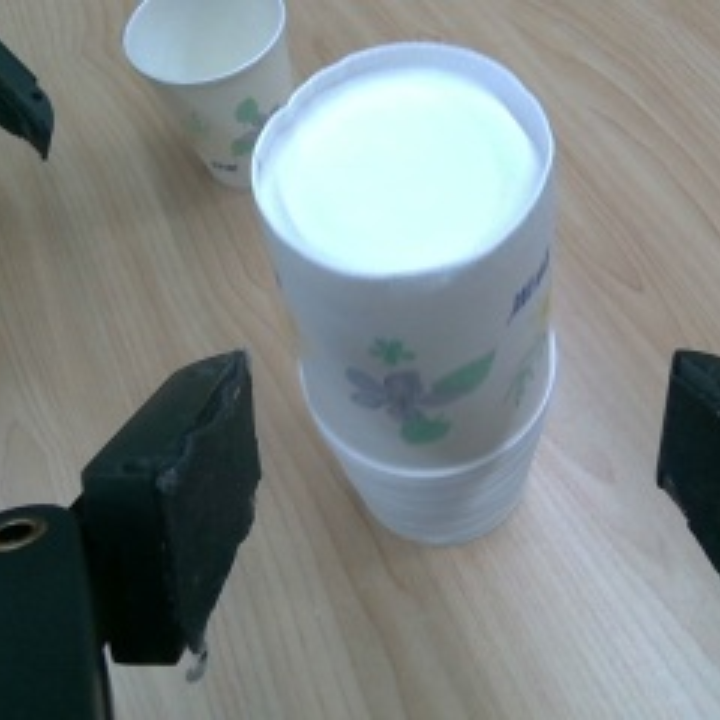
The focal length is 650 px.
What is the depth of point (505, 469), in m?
0.19
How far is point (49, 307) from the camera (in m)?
0.33
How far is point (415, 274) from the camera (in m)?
0.11
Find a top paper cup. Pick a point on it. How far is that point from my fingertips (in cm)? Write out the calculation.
Where the fingertips would meet: pixel (458, 397), depth ≈ 11.2 cm
Top paper cup: pixel (409, 256), depth ≈ 11.1 cm
Ahead = object depth - fingertip depth = 11.1 - 11.2 = -0.1 cm
Right of the fingertips ≈ -0.8 cm
Down from the fingertips ≈ -2.4 cm
Total distance = √(ahead² + right² + down²) = √((-0.1)² + (-0.8)² + (-2.4)²) = 2.5 cm
